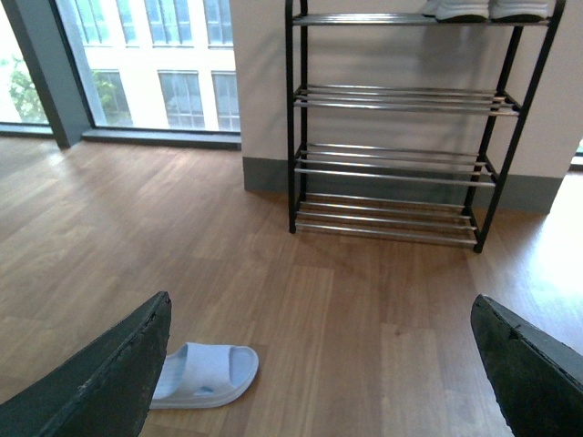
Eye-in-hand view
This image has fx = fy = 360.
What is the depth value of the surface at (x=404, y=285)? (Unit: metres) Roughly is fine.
0.83
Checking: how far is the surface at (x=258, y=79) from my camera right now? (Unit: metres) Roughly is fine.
1.06
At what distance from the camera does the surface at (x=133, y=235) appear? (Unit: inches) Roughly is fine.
39
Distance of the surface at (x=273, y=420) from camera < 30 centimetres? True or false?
False.
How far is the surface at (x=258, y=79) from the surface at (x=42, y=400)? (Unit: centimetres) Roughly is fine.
110
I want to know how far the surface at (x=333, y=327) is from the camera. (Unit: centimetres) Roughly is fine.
73
